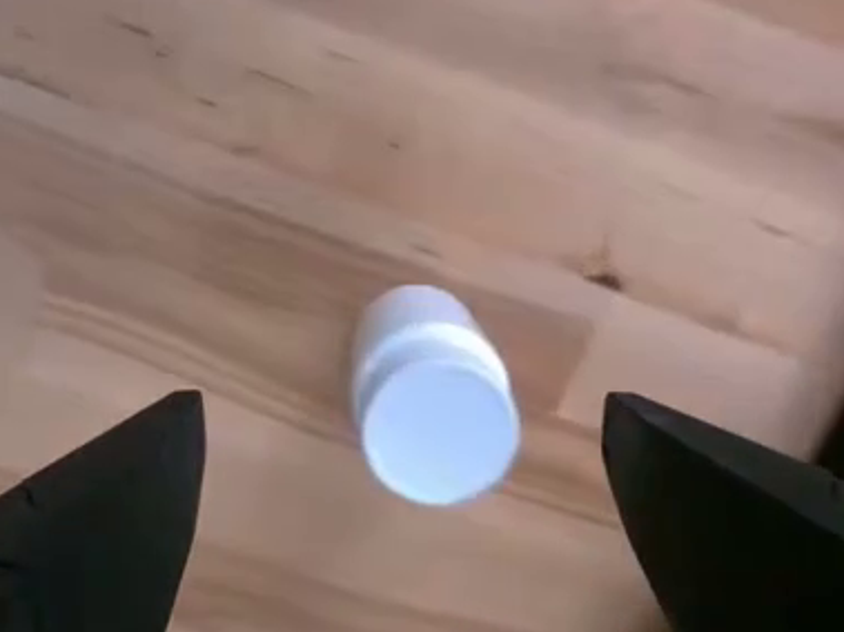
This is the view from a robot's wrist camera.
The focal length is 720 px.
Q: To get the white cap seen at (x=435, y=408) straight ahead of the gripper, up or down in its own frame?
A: down
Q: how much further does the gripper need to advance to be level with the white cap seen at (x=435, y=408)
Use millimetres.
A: 40mm
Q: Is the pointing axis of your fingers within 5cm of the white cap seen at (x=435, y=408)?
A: yes
